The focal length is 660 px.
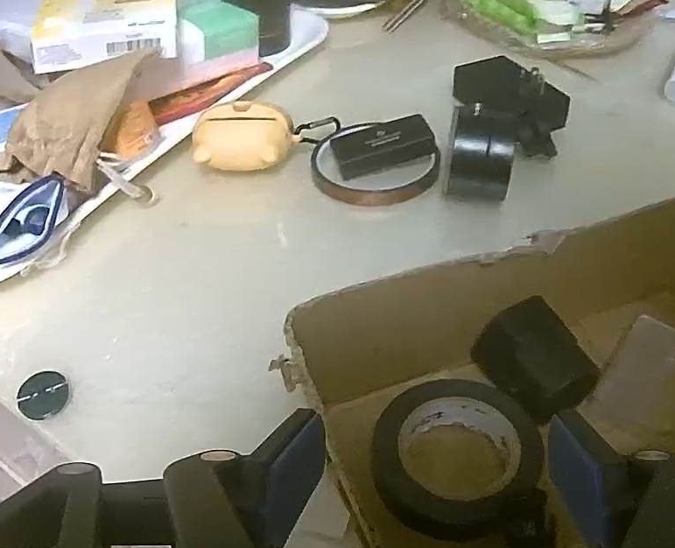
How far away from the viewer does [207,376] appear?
33.0cm

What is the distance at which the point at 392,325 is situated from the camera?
0.280 metres

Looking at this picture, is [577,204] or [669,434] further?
[577,204]

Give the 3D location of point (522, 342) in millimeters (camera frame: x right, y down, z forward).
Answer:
(83, 31, 286)

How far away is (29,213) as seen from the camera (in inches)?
13.84

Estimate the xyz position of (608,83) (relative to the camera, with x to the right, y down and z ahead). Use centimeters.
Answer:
(24.1, -17.5, 53.7)

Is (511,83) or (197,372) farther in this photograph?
(511,83)

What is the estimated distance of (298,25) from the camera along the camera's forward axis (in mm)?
607

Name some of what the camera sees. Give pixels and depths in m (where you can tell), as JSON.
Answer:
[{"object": "black tape roll", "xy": [457, 453], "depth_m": 0.279}, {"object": "black cylinder", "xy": [481, 159], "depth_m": 0.385}, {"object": "black plug block", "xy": [514, 95]}, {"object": "cluttered white tray", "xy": [234, 95]}, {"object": "black adapter block", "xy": [535, 352], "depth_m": 0.282}, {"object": "cardboard box", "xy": [628, 252], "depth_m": 0.307}]

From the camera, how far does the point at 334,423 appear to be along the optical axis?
294mm

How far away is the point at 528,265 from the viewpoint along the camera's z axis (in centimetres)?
28.8

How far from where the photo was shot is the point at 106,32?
1.397 ft

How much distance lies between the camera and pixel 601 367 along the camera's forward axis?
1.013 ft

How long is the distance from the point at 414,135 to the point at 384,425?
0.766 feet

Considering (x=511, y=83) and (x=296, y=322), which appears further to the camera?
(x=511, y=83)

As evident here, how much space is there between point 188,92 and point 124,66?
0.117 metres

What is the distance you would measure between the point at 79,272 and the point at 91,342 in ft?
0.201

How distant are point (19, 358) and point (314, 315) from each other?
0.645 ft
